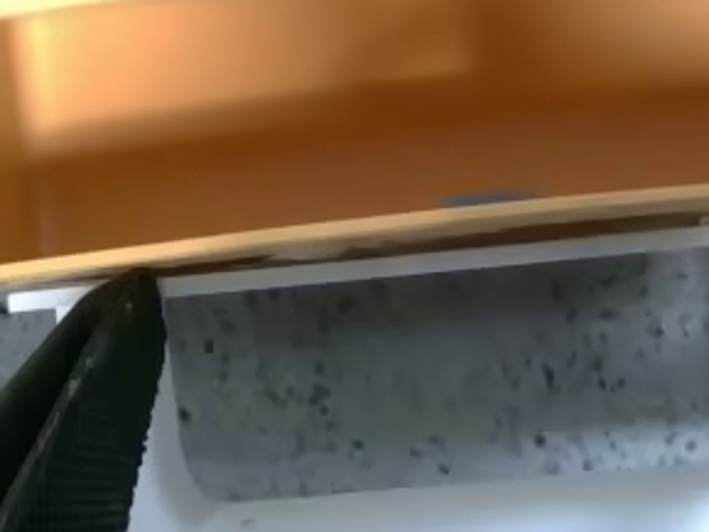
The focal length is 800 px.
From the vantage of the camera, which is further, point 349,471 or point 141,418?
point 349,471

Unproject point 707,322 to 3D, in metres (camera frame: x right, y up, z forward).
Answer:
(0.078, -0.012, 0.170)

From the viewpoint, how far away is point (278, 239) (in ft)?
0.350

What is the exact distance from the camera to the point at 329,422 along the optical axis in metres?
0.177

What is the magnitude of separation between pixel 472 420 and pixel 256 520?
0.054 metres

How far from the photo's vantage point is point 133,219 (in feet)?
0.560

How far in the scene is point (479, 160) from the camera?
0.538 feet

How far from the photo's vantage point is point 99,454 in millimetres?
92

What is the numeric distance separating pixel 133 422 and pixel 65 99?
95 mm

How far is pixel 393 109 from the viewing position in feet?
0.546

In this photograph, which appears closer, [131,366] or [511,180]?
[131,366]

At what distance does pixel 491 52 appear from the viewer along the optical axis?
0.541 ft

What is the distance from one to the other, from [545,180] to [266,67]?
0.205ft

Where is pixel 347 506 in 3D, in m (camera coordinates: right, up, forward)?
(-0.001, -0.045, 0.147)

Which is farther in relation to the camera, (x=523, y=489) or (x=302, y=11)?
(x=302, y=11)

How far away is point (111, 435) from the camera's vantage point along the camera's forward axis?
0.315 ft

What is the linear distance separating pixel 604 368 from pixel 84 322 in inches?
4.53
